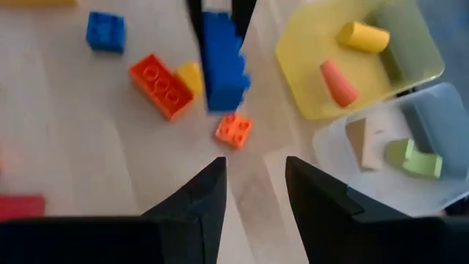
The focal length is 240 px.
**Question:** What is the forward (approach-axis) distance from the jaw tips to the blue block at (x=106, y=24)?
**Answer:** That'd be 16.2 cm.

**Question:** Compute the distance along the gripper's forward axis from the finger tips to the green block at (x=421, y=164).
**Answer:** The green block at (x=421, y=164) is 18.4 cm ahead.

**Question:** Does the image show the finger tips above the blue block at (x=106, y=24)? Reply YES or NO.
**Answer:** NO.

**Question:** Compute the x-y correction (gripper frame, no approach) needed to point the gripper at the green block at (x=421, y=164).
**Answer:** Shift 23.8 cm to the right and 9.5 cm down.

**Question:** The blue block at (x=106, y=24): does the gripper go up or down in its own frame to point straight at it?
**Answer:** In the tool frame, pointing straight at the blue block at (x=106, y=24) requires the gripper to move up.

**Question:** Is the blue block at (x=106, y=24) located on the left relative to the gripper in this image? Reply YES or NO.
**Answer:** YES

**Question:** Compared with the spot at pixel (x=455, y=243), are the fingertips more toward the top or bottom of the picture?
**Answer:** The fingertips are closer to the top edge than the spot at pixel (x=455, y=243).

